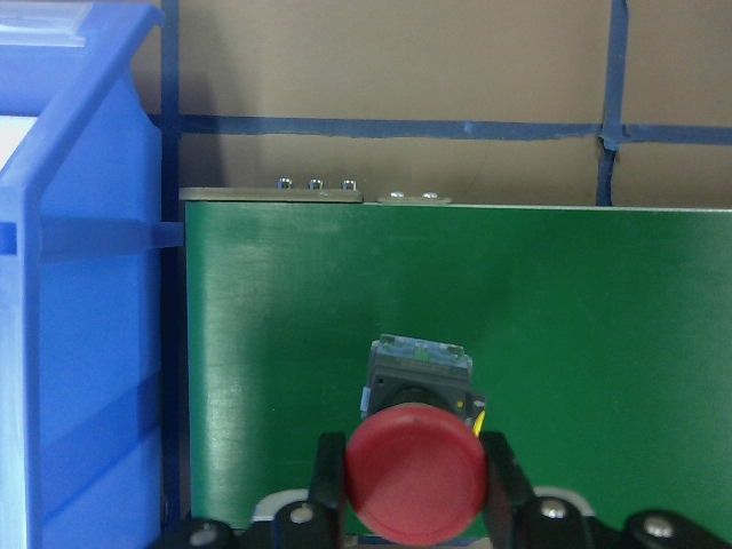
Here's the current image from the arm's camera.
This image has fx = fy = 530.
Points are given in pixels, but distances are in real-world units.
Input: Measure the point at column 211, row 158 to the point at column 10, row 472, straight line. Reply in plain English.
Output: Straight line: 18.4 centimeters.
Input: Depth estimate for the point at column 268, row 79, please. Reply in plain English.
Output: Estimated at 29.4 centimeters.
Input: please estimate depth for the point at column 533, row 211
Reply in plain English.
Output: That's 22.5 centimeters.
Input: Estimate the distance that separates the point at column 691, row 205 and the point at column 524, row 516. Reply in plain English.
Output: approx 25.0 centimeters
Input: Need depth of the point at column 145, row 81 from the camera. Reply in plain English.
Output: I'd estimate 29.5 centimeters.
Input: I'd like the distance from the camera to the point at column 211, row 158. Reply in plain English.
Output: It's roughly 29.7 centimeters from the lens.
